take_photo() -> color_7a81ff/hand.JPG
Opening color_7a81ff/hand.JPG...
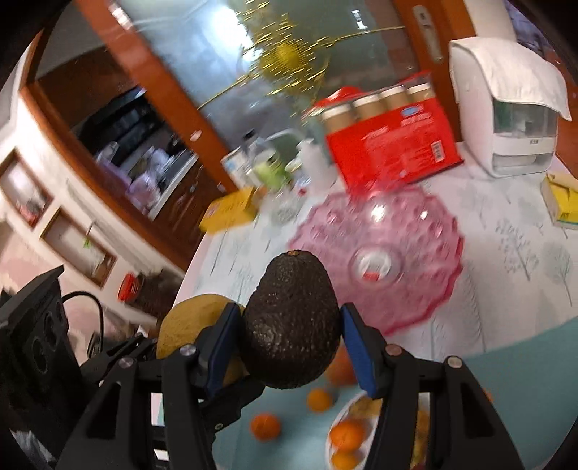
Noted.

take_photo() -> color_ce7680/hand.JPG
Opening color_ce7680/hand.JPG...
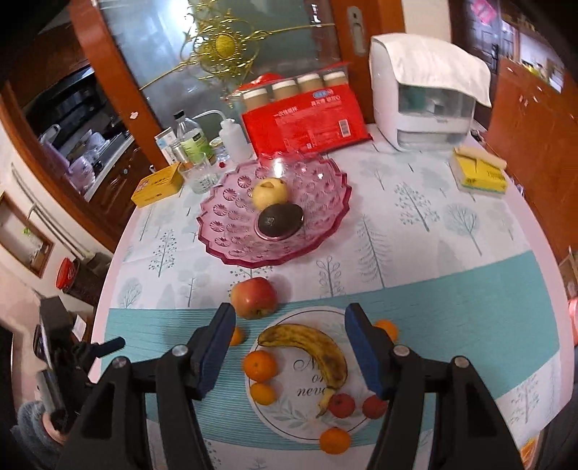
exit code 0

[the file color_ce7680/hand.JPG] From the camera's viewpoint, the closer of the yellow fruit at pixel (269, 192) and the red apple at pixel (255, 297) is the red apple.
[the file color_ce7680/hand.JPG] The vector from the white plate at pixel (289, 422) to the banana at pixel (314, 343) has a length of 0.124 m.
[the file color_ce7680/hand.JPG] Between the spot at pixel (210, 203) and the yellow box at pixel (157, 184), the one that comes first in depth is the spot at pixel (210, 203).
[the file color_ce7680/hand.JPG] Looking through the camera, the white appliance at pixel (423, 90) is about 0.320 m away.
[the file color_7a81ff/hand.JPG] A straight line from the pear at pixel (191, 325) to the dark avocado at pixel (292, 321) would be 0.060 m long.
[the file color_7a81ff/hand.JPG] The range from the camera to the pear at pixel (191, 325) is 0.112 m.
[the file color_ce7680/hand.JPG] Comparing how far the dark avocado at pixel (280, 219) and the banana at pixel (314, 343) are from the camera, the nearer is the banana.
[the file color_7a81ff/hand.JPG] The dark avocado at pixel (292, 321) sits 0.098 m from the camera.
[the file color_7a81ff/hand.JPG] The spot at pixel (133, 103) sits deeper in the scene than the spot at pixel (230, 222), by 0.804 m.
